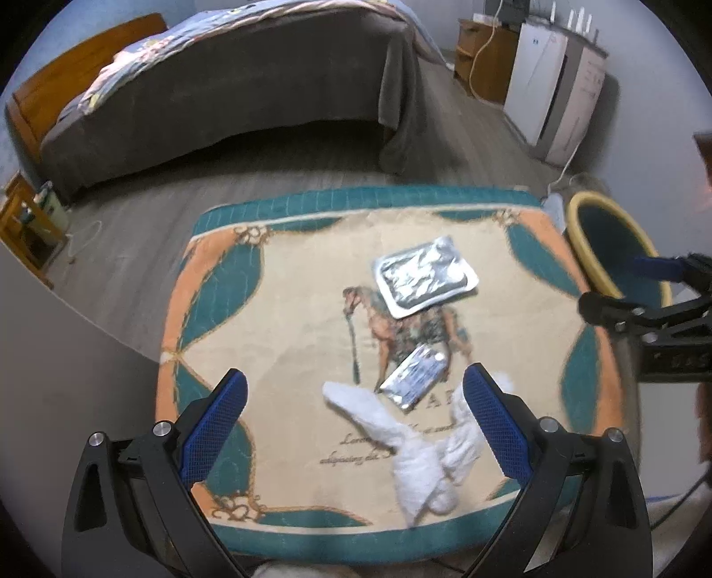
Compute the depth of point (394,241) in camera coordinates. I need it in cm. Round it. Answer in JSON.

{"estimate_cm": 30}

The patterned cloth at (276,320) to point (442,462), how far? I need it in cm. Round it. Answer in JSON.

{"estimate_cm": 20}

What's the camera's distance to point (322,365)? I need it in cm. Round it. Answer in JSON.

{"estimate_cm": 24}

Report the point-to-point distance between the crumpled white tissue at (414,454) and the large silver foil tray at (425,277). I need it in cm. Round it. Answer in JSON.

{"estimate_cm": 16}

